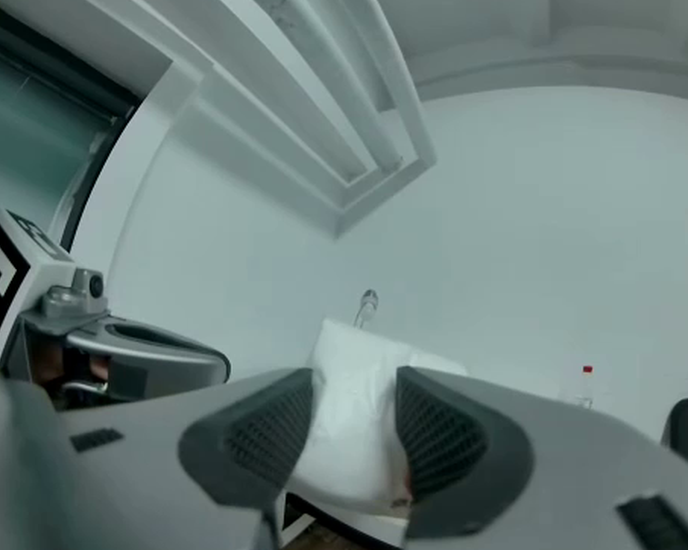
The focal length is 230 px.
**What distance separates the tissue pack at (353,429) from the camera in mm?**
109

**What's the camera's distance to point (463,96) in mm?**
1038

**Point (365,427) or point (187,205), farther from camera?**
point (187,205)

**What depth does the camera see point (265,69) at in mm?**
693

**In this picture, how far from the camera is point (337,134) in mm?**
1033

